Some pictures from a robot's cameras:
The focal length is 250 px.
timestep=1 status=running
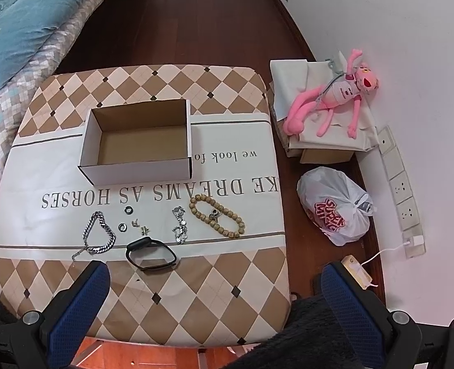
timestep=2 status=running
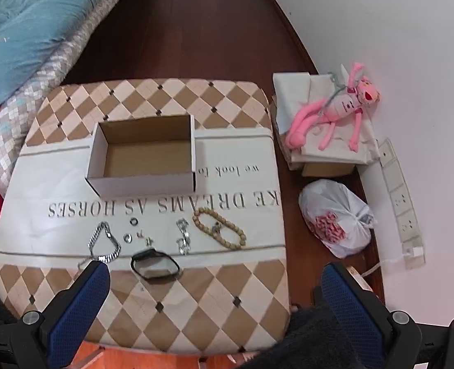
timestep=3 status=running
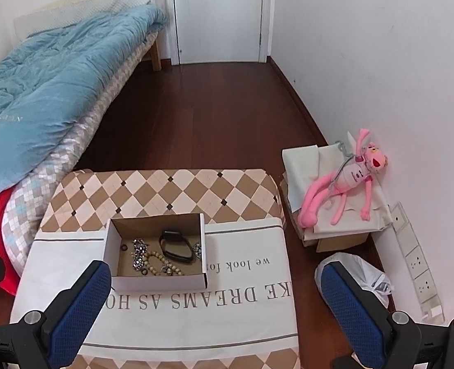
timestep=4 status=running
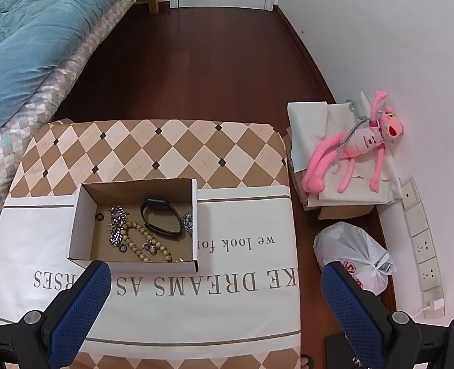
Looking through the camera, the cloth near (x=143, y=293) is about thirty-three centimetres away.
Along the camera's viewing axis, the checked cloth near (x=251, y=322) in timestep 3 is thirty-eight centimetres out.
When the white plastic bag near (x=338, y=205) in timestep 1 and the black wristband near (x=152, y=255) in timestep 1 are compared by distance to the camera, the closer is the black wristband.
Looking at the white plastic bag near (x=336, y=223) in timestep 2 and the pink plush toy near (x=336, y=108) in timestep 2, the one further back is the pink plush toy.
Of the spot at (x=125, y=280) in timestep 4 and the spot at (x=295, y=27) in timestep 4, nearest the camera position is the spot at (x=125, y=280) in timestep 4.
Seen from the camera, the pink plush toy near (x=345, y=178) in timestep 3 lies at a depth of eighty-eight centimetres.
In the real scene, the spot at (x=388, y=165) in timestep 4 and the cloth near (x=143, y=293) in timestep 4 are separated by eighty-two centimetres, point to point.
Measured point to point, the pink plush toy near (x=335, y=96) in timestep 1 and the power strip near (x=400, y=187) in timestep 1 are forty centimetres apart.
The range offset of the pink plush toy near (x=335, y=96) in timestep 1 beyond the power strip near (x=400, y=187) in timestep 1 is fifteen centimetres.
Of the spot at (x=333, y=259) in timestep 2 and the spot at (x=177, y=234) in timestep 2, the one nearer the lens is the spot at (x=177, y=234) in timestep 2.
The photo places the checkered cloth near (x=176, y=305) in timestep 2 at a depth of thirty-five centimetres.
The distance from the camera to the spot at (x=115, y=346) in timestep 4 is twenty-eight centimetres.
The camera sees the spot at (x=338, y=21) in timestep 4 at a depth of ninety-seven centimetres.
